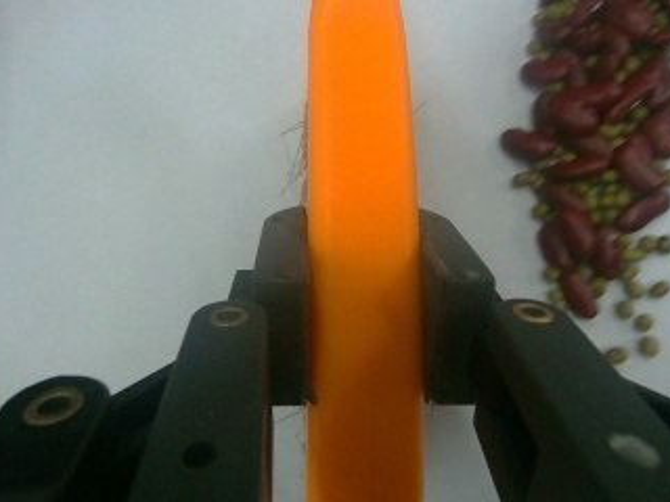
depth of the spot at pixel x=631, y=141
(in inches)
The camera sees the spot at pixel x=631, y=141 at a depth of 5.3 inches.
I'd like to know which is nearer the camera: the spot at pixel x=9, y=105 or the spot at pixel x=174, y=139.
Checking the spot at pixel x=9, y=105 against the spot at pixel x=174, y=139, the one with less depth is the spot at pixel x=174, y=139.
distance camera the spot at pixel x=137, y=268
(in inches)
Measured from the camera, the spot at pixel x=137, y=268 is 7.1 inches away.
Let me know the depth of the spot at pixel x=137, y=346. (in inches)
The z-distance from the camera to the spot at pixel x=137, y=346 is 6.8 inches.
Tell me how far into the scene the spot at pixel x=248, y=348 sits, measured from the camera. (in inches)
Relative to the camera, the spot at pixel x=248, y=348 sits at a depth of 2.5 inches.
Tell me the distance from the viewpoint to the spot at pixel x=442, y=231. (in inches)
The spot at pixel x=442, y=231 has a depth from the camera of 3.7 inches.
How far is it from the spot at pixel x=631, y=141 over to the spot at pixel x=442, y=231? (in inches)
Taking depth into account, the spot at pixel x=631, y=141 and the spot at pixel x=442, y=231 are 3.1 inches apart.
